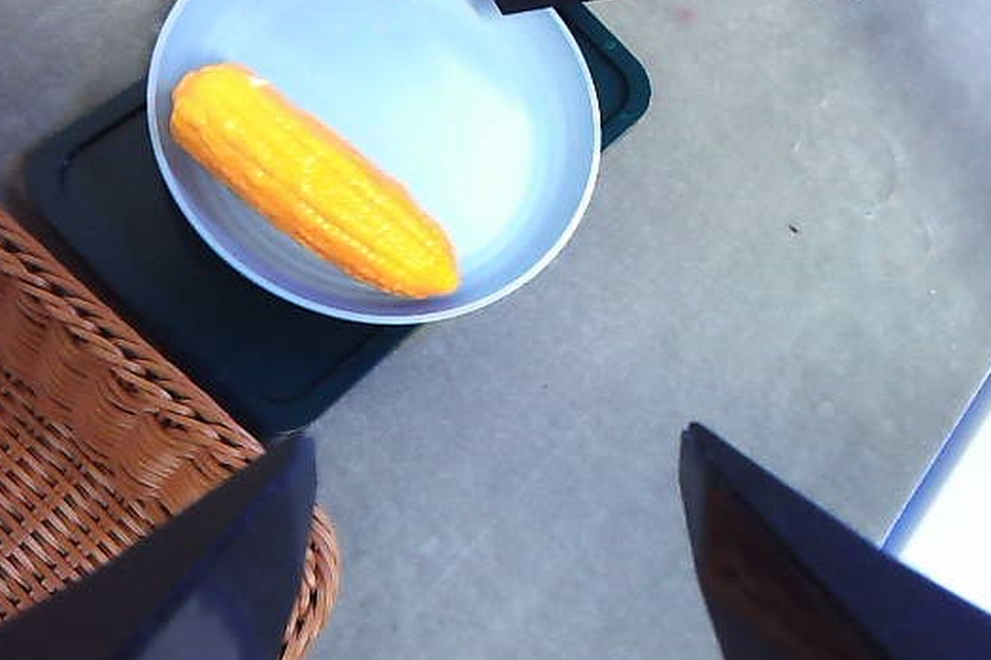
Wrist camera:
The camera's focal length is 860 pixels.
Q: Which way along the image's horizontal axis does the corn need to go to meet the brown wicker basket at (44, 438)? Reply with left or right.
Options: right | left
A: left
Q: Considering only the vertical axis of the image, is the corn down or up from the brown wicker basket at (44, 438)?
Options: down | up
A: up
